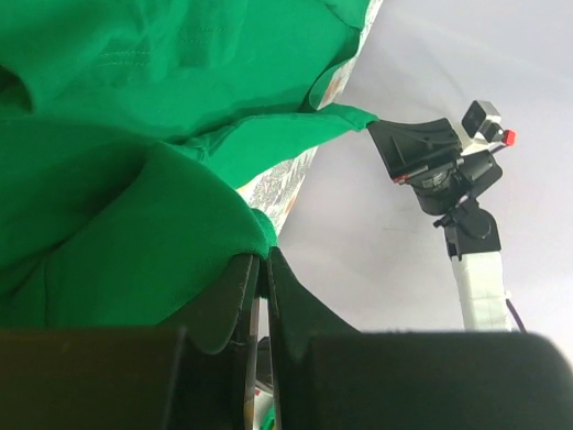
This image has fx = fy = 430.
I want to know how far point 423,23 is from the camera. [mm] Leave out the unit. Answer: 714
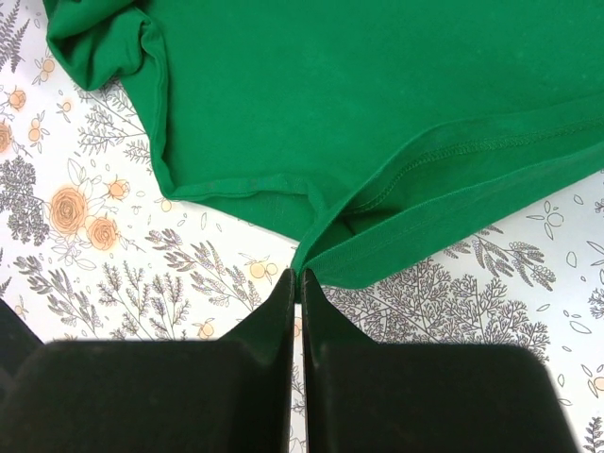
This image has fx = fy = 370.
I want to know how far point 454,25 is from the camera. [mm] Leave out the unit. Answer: 225
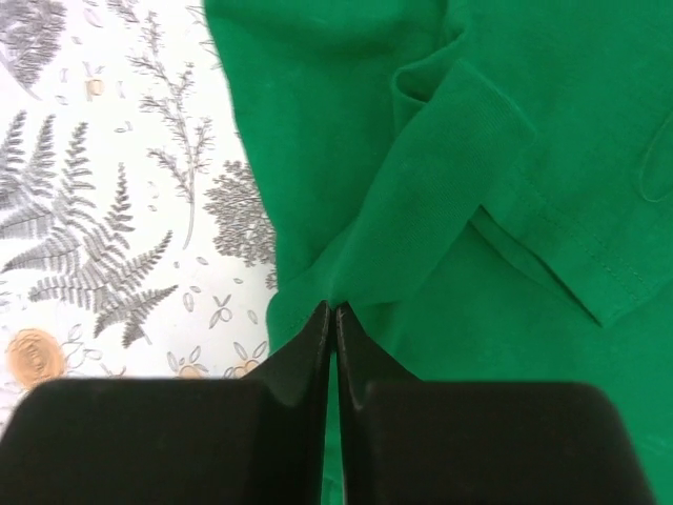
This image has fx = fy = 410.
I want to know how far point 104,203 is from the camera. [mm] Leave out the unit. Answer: 214
